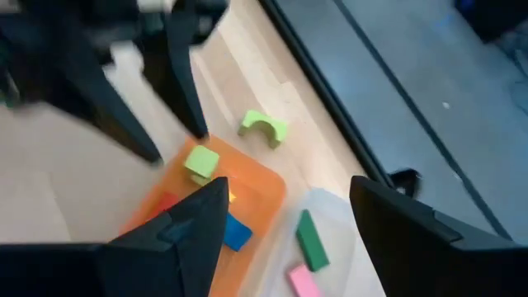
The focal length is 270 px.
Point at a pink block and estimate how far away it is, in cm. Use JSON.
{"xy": [304, 281], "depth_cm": 32.9}
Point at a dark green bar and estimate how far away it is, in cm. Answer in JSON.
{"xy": [311, 240], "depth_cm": 35.0}
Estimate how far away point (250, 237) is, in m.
0.343
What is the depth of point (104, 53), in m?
0.164
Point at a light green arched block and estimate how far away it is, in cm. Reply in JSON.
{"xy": [264, 127], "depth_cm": 38.6}
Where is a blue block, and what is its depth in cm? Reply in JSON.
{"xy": [237, 233], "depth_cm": 33.1}
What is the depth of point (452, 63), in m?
2.045
